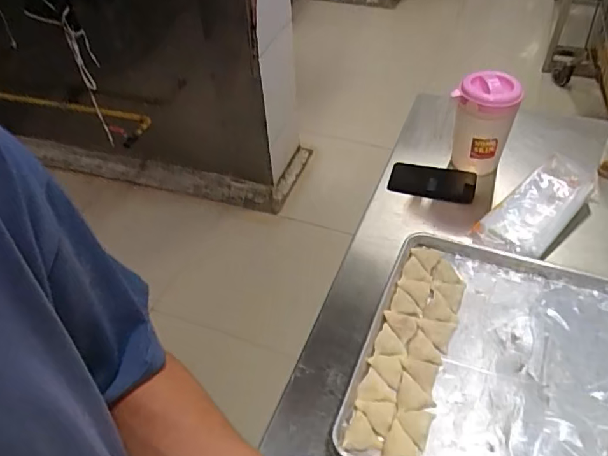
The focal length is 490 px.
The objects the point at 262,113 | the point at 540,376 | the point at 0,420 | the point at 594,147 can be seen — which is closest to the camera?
the point at 0,420

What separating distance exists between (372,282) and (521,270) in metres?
0.250

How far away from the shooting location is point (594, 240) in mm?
916

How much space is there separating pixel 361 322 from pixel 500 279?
24.8 centimetres

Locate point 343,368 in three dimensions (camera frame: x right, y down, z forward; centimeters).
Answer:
(6.0, 21.3, 74.2)

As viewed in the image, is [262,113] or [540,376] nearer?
[540,376]

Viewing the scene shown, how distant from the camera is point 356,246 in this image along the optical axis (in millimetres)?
948

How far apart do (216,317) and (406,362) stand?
1634mm

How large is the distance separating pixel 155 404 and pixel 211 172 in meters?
2.140

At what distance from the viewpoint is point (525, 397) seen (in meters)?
0.675

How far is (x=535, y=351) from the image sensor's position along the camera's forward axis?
0.723 m

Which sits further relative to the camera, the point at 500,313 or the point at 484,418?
the point at 500,313

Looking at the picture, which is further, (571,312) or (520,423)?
(571,312)

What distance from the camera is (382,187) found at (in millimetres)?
1053

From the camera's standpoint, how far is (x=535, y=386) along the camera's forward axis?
686 mm

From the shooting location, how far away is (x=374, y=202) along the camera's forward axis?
1.040 metres

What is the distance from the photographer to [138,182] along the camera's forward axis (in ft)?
8.898

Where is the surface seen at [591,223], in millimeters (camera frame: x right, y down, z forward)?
(556, -8, 934)

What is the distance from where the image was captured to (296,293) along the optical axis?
7.285ft

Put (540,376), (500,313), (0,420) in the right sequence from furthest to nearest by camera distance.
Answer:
(500,313) > (540,376) > (0,420)

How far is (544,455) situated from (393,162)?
2.082ft

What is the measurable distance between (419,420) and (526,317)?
0.845 feet

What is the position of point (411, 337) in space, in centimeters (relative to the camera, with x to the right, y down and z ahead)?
(16.2, 16.5, 73.4)
